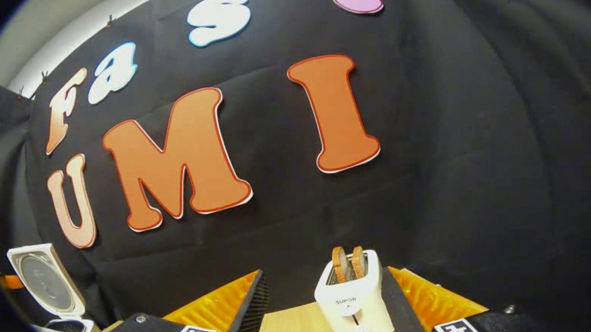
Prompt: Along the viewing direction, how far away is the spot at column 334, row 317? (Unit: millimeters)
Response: 338

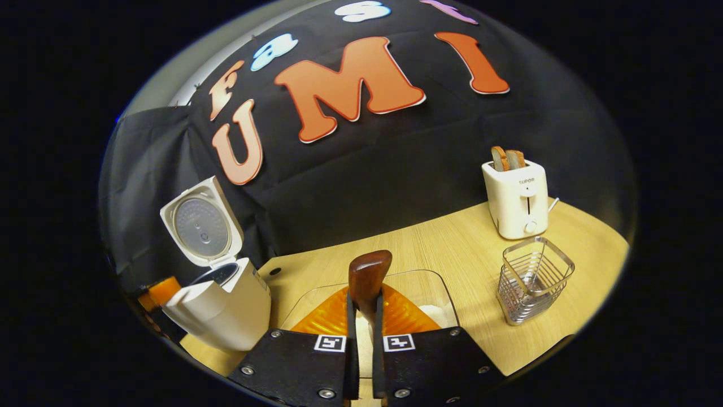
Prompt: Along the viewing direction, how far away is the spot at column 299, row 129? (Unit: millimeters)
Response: 461

